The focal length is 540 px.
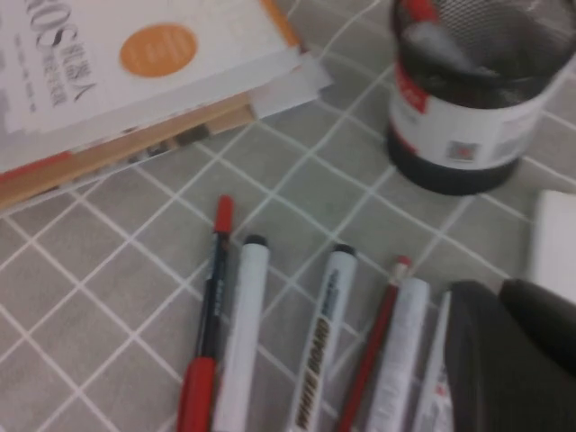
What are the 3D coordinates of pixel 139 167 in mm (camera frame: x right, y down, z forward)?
(-93, -36, 358)

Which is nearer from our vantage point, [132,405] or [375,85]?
[132,405]

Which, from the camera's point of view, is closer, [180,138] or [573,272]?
[573,272]

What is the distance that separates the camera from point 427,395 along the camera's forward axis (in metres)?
0.265

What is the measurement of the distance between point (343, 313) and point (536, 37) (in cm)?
16.8

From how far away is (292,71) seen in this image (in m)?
0.382

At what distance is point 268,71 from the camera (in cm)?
35.0

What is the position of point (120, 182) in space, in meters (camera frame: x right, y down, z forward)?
(-0.104, -0.026, 0.354)

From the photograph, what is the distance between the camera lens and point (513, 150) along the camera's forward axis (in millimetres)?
304

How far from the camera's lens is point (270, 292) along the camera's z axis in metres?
0.306

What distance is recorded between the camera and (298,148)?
0.355m

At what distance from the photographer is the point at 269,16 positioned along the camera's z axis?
356 millimetres

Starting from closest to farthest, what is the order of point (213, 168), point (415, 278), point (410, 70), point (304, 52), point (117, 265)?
point (410, 70) < point (415, 278) < point (117, 265) < point (213, 168) < point (304, 52)

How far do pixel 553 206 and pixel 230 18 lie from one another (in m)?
0.229

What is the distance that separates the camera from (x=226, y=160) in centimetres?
35.5

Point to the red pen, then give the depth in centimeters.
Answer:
(199, 391), 26.9 centimeters

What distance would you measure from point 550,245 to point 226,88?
21.1 centimetres

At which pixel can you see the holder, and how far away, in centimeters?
(477, 100), 26.5 centimeters

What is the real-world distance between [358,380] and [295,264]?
0.074m
